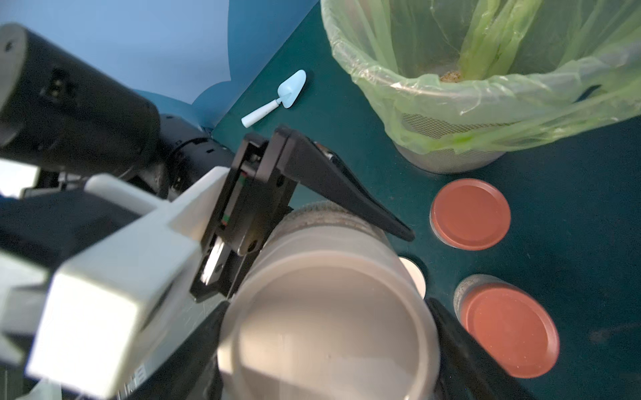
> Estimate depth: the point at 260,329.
Maybe 7.7 cm.
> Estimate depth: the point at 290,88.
Maybe 57.0 cm.
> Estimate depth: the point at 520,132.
Maybe 18.7 cm.
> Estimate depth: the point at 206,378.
Maybe 8.0 cm.
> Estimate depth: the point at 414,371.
Maybe 7.6 cm.
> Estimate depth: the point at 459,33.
Maybe 35.2 cm.
